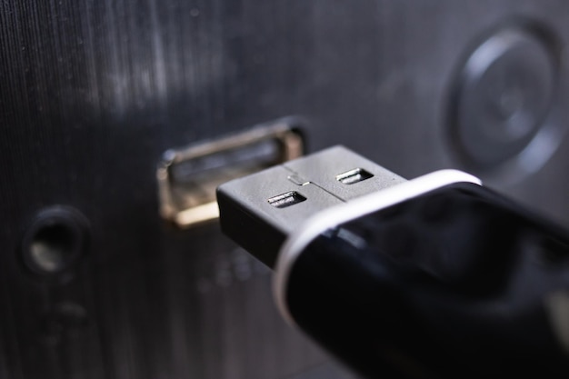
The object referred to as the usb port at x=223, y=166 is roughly 14 millimetres long.
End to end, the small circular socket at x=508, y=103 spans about 15 millimetres.
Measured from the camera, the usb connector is 95 millimetres away.
